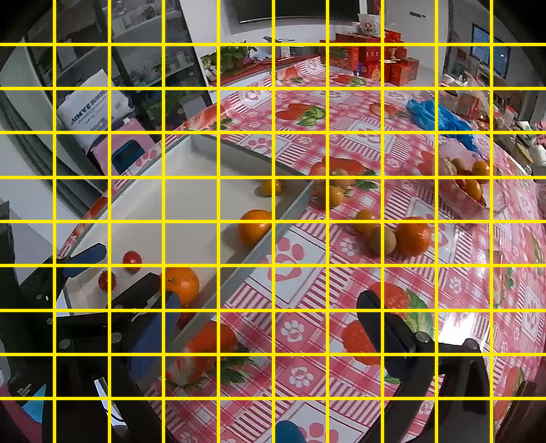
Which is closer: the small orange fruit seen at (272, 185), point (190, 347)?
point (190, 347)
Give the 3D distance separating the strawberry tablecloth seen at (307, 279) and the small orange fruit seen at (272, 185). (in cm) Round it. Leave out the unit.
10
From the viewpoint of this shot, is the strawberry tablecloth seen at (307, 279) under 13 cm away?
no
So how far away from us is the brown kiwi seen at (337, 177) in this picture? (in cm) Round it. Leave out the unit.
21
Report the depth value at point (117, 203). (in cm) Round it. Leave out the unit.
24
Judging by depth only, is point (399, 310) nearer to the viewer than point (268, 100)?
yes
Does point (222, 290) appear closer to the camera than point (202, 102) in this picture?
yes
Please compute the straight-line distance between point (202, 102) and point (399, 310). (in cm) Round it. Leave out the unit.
161
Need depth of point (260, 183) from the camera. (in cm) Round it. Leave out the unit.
25
